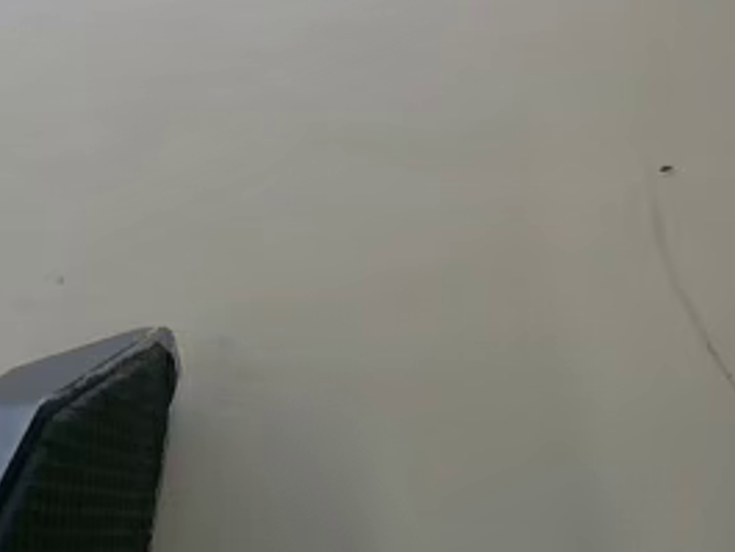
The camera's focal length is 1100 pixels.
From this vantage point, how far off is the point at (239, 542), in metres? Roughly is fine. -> 0.10
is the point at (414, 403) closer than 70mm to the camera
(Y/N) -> N
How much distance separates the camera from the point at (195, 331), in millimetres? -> 109
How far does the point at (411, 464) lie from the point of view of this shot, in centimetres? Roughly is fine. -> 10
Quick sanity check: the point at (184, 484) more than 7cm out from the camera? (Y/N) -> Y
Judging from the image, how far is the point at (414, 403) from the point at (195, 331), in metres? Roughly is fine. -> 0.02
